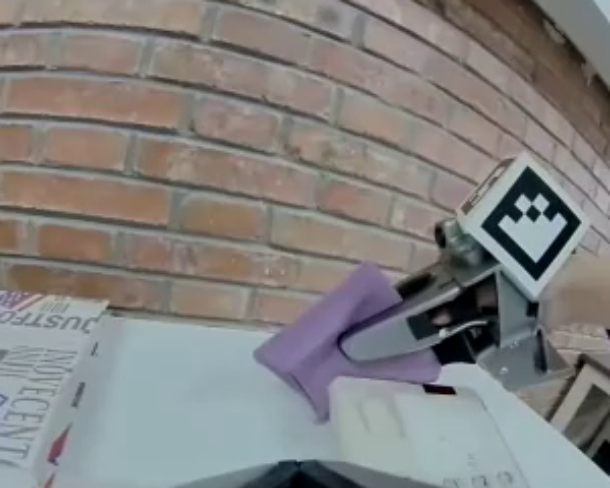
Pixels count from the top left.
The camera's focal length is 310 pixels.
Which lies at a shorter distance from the camera: the spot at pixel [291, 318] or the spot at pixel [68, 181]? -> The spot at pixel [68, 181].
What depth would a depth sensor at the camera report for the spot at pixel [517, 419]? -> Approximately 0.342 meters.
Report the depth value at the spot at pixel [141, 80]. -> Approximately 0.338 meters.
Is the spot at pixel [348, 167] nearer to the camera than the spot at pixel [314, 342], or the other way round? -> The spot at pixel [314, 342].
Looking at this photo, what's the depth of the spot at pixel [395, 373]? -> Approximately 0.237 meters.
How far off is the spot at pixel [68, 181] from the spot at pixel [314, 342]? -> Approximately 0.355 meters.
